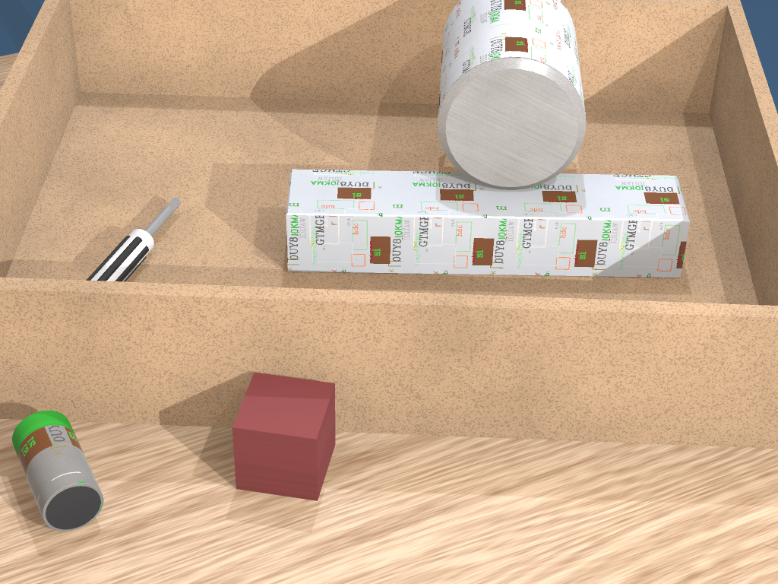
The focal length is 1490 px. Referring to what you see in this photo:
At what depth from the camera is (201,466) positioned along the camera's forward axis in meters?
0.658

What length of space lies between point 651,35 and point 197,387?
37.1 cm

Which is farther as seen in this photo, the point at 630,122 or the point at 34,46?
the point at 630,122

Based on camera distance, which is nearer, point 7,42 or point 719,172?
point 719,172

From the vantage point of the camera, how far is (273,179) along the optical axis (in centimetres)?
83.7

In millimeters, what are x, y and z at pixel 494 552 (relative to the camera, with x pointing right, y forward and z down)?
(44, 621, 109)

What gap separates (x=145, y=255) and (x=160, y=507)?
0.174 meters

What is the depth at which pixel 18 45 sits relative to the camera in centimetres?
271.2

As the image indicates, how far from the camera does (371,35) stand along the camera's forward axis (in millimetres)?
880

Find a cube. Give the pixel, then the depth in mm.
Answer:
(284, 436), 623 mm

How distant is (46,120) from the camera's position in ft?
2.726

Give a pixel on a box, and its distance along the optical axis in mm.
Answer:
(485,225), 749 mm

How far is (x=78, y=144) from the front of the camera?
862 millimetres

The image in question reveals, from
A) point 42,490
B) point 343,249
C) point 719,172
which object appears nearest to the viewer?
point 42,490

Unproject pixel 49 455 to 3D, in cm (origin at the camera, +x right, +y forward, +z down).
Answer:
(-14.3, 62.5, 6.9)

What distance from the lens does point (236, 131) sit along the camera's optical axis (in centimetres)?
87.7

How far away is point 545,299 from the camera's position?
2.084 ft

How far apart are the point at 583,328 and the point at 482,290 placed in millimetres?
129

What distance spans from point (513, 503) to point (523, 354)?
0.064 metres
